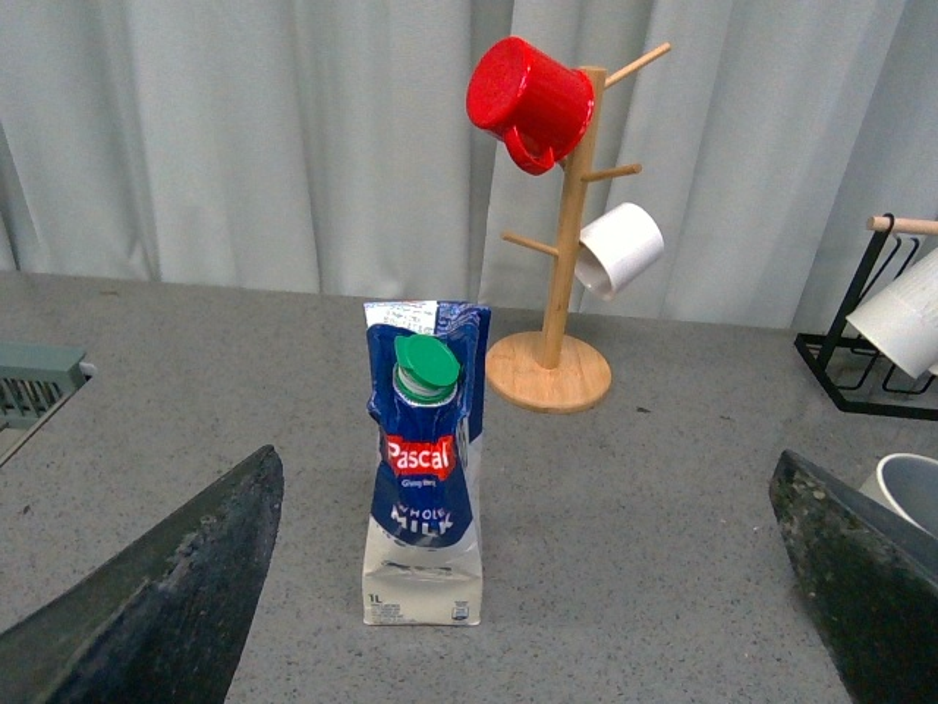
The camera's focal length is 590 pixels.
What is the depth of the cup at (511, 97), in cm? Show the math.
Real size ≈ 9.1 cm
Opposite edges: (472, 77), (581, 135)
Apparent size = sqrt((581 - 472)^2 + (135 - 77)^2) = 123 px
Depth = focal length * real size / apparent size = 590 * 9.1 / 123 = 43.7 cm
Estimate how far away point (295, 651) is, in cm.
35.0
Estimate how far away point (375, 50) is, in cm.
57.5
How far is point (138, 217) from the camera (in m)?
0.706
